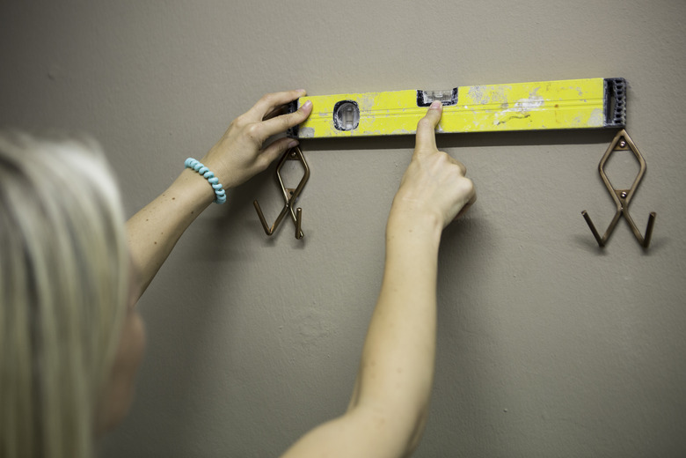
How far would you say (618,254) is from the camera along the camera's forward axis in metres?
0.78

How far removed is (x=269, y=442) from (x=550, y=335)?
1.82 feet

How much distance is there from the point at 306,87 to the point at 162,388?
2.24ft

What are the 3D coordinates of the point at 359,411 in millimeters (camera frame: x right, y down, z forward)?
(18, 203, 550)

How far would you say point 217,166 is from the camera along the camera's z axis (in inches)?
34.4

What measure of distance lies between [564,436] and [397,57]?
27.3 inches

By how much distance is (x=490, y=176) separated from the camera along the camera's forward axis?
835mm

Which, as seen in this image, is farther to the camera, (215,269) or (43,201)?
(215,269)

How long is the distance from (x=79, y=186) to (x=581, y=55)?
2.43 feet

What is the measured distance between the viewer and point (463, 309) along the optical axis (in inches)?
33.3

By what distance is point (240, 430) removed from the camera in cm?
97

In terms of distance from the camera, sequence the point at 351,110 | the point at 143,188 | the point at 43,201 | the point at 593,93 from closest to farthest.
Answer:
the point at 43,201 < the point at 593,93 < the point at 351,110 < the point at 143,188

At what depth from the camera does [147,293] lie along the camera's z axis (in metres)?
1.05

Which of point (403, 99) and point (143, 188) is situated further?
point (143, 188)

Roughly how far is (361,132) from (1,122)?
935 mm

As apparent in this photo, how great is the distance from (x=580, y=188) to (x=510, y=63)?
0.76 feet

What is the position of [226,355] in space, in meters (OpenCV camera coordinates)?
(-0.23, 0.25, 0.99)

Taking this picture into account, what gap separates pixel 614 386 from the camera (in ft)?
2.55

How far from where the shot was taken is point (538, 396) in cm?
81

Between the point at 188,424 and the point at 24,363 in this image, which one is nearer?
the point at 24,363

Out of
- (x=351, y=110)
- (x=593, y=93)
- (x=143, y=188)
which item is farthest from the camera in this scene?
(x=143, y=188)

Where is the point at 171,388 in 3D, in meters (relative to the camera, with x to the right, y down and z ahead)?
(-0.35, 0.33, 1.03)

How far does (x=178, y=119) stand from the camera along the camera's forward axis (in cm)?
103
